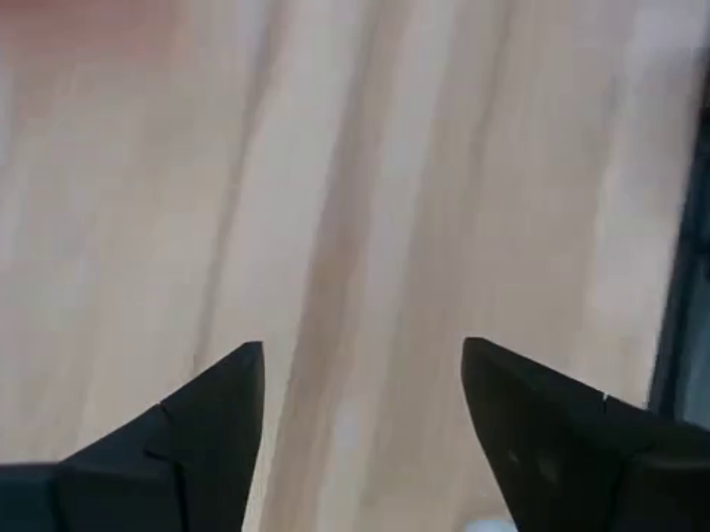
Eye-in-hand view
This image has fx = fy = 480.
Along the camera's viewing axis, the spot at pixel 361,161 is 0.251 m out.
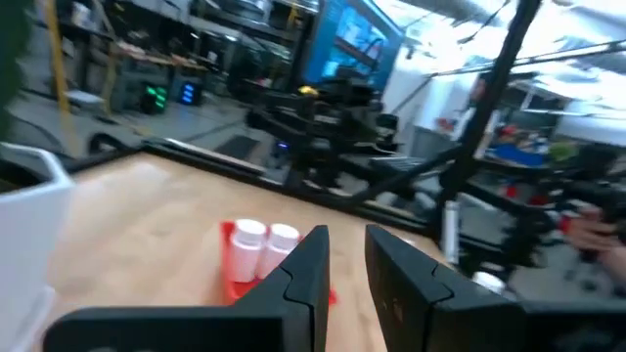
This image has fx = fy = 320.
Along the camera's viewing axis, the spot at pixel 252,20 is 4.181 m out.
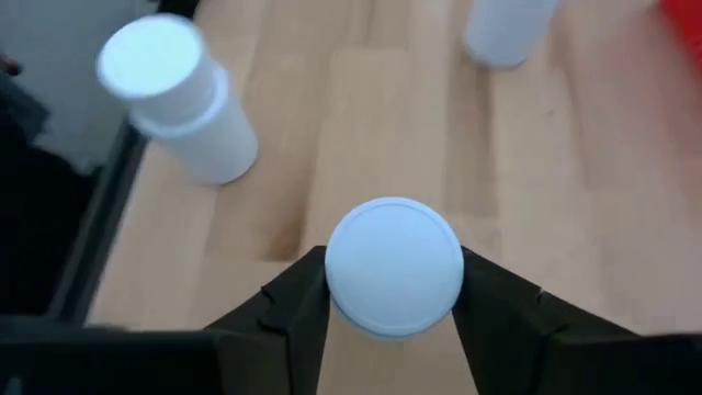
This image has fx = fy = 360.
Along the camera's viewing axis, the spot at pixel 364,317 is 0.086 m out.
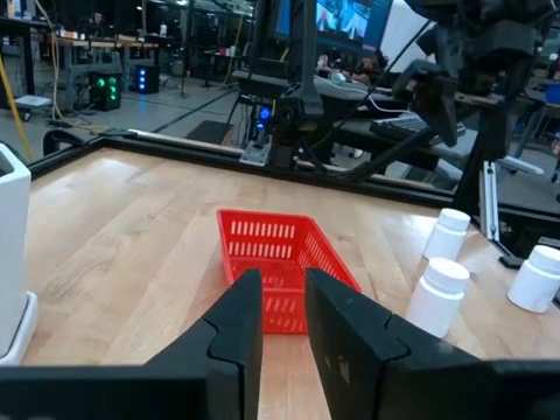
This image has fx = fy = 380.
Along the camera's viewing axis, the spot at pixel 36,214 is 0.432 m out.
